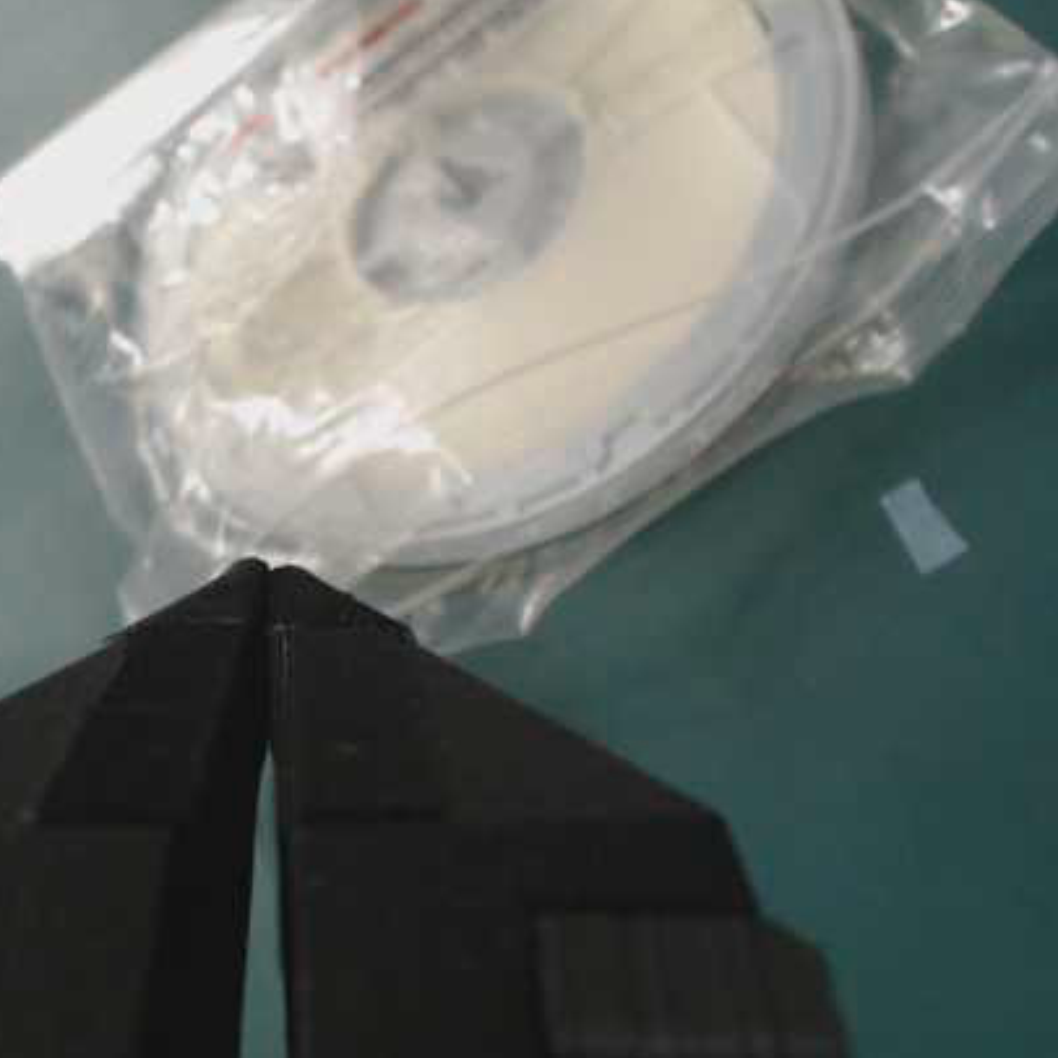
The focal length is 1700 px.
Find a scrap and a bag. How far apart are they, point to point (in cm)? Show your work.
Scrap: at (921, 525), depth: about 30.1 cm
Bag: at (942, 142), depth: about 32.5 cm
Gap across the image: about 7.5 cm
Depth gap = 32.5 - 30.1 = 2.4 cm
Total distance = sqrt(gap across the image^2 + depth gap^2) = sqrt(7.5^2 + 2.4^2) = 7.9 cm
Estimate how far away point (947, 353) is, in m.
0.31
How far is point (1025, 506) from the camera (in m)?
0.29
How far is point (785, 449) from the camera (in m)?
0.32
